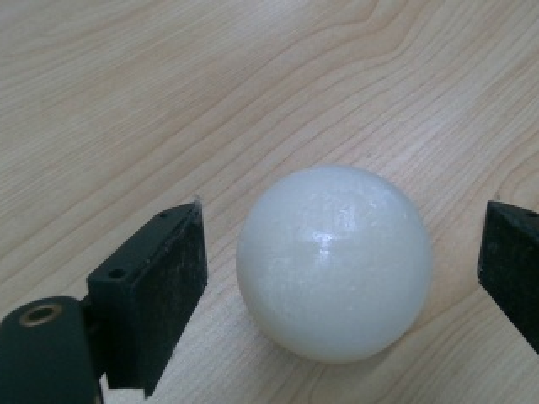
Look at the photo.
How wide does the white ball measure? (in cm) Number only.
6.2
